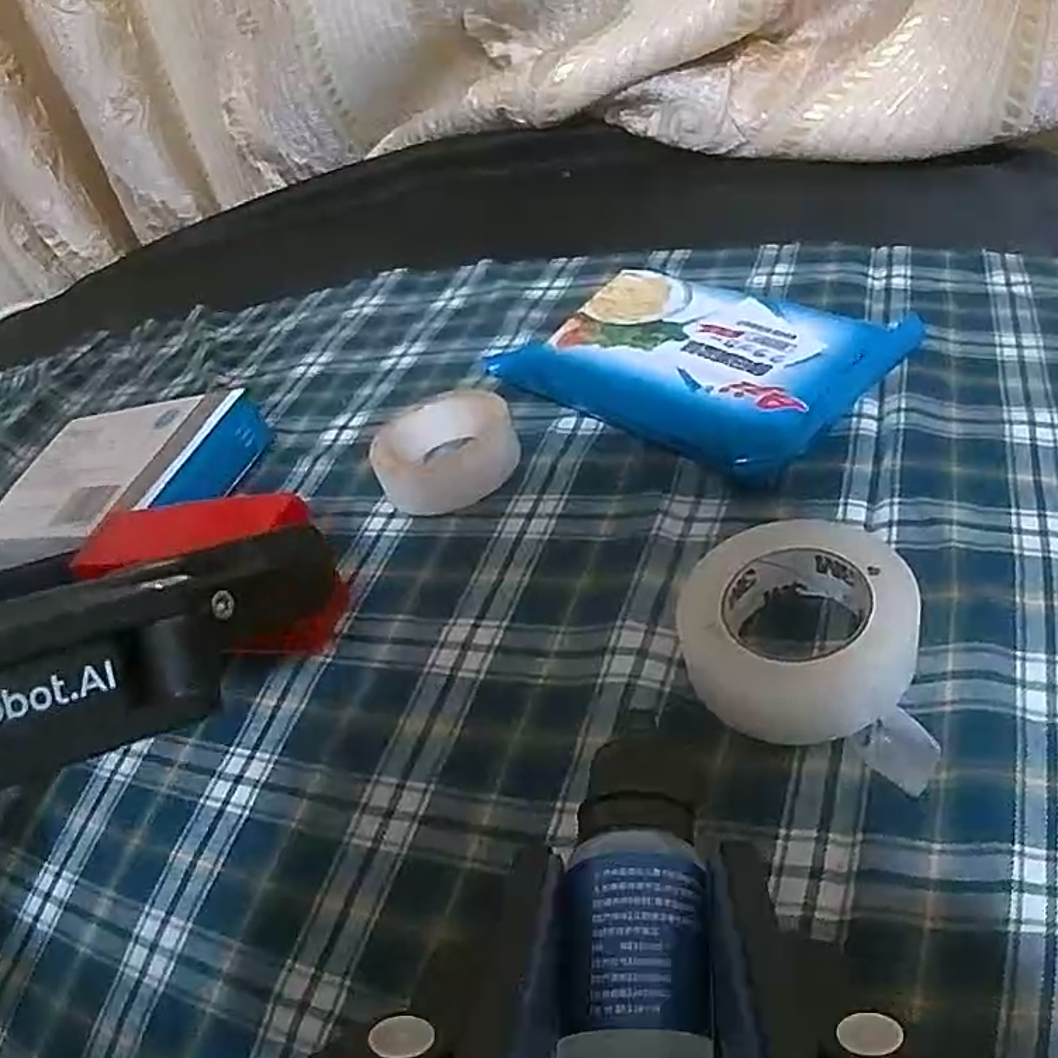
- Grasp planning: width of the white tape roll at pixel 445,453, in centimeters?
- About 3.5 cm
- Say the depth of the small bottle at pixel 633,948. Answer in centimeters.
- About 10.3 cm
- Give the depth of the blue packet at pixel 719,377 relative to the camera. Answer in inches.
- About 7.3 in
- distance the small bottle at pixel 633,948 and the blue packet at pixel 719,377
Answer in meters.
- About 0.129 m
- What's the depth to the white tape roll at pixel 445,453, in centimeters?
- About 21.1 cm
